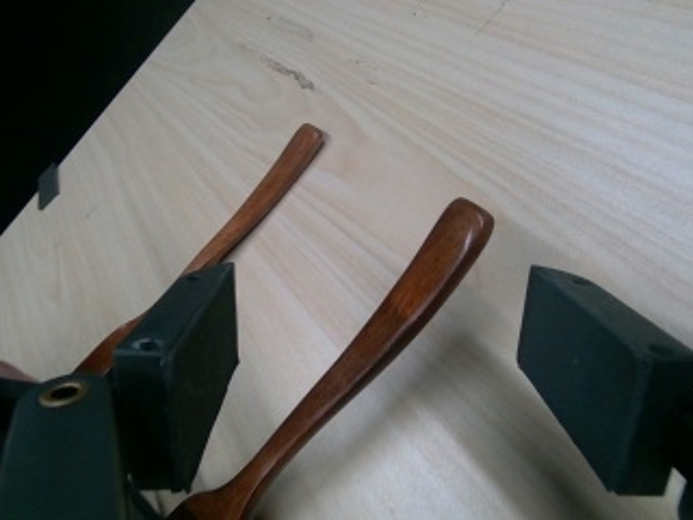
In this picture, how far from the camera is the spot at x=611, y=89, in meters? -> About 0.154 meters
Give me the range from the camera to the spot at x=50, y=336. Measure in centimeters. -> About 27.2 centimeters
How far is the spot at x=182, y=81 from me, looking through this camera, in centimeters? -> About 31.9 centimeters
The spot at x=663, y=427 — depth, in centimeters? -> About 6.7 centimeters
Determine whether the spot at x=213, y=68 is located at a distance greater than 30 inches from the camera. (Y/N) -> N
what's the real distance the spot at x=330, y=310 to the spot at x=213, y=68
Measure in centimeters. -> About 20.9 centimeters
